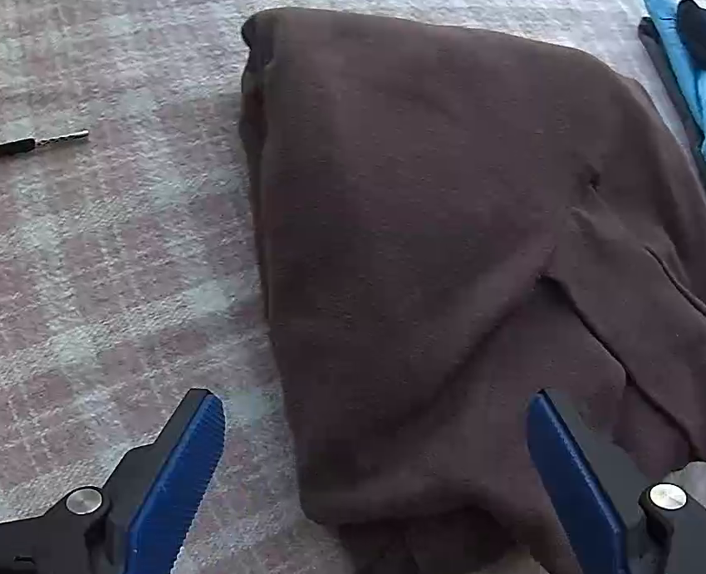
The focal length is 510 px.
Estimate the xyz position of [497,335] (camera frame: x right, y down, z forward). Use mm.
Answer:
(48, 17, 167)

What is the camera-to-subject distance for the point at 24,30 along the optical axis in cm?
15.2

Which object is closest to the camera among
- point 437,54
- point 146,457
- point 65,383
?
point 146,457

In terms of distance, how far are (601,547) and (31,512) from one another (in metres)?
0.16

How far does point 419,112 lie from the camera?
166 millimetres

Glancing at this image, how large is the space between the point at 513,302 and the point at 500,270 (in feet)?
0.04

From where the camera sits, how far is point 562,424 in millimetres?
91

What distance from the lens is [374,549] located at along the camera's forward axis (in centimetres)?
15.7

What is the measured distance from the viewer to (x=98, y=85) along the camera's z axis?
162 mm

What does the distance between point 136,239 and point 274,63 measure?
0.07 meters

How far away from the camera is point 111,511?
0.236 feet

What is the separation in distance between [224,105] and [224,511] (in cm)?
14.5

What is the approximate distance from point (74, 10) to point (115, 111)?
55 mm

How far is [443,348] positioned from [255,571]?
0.10 meters

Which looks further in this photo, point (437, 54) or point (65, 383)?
point (437, 54)

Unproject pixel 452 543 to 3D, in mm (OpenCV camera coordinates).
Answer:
(32, 86, 153)

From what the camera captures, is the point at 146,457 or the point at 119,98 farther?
the point at 119,98

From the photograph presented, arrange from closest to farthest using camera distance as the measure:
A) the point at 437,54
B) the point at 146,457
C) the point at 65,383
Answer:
1. the point at 146,457
2. the point at 65,383
3. the point at 437,54

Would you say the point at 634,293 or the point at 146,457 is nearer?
the point at 146,457

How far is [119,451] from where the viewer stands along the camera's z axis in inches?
5.63

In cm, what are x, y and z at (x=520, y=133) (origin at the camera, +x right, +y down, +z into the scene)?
(6.4, -5.9, 18.3)

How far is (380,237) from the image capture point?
154mm

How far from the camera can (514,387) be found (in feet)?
0.54
